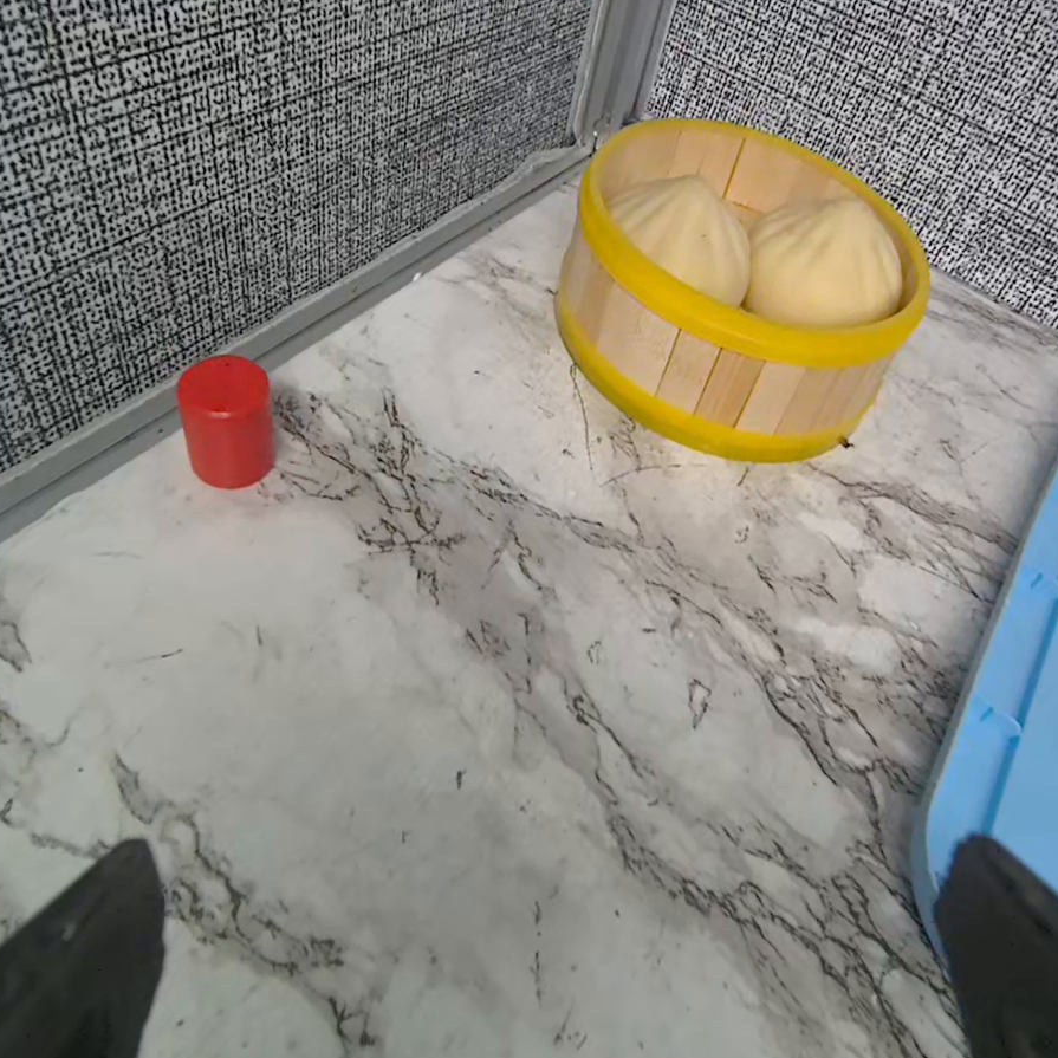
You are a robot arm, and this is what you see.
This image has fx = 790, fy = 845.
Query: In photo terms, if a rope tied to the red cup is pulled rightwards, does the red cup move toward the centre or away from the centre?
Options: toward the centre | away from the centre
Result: toward the centre
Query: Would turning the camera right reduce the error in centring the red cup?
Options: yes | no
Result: no
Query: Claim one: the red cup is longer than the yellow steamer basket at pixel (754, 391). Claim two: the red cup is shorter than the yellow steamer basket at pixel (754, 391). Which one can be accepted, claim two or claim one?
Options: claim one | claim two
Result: claim two
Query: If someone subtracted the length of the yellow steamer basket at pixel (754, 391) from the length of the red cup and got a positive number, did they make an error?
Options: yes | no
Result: yes
